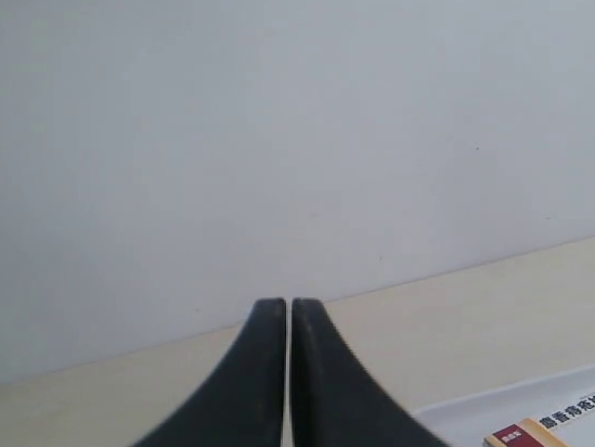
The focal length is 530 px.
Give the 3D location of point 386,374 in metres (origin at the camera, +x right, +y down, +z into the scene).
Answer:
(0.088, 0.149, 0.541)

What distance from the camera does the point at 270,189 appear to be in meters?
0.629

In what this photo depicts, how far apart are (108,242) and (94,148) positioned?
0.357 feet

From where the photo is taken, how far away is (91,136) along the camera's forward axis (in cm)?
56.3

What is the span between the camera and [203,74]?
1.865 feet

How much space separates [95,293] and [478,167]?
0.492 meters

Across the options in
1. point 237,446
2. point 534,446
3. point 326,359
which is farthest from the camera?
point 534,446

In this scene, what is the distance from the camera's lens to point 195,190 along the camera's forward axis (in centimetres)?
60.8

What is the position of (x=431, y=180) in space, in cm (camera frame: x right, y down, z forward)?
(17.0, -5.4, 67.6)

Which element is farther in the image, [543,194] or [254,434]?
[543,194]

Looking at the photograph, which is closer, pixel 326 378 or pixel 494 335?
pixel 326 378

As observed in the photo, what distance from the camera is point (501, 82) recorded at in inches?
25.73

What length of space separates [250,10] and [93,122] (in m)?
0.205

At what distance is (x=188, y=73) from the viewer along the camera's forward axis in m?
0.565

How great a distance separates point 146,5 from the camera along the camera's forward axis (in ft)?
1.752

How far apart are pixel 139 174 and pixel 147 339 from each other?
20.6 cm

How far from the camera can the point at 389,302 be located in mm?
689

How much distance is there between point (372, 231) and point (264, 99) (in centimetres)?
21.7

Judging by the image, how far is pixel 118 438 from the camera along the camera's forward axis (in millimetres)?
511

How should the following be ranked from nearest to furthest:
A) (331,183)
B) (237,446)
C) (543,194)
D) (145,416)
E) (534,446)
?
(237,446) < (534,446) < (145,416) < (331,183) < (543,194)

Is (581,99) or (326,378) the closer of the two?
(326,378)

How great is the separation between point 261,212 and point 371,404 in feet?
1.843

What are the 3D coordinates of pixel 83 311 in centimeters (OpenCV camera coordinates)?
(-24.8, 10.2, 62.5)
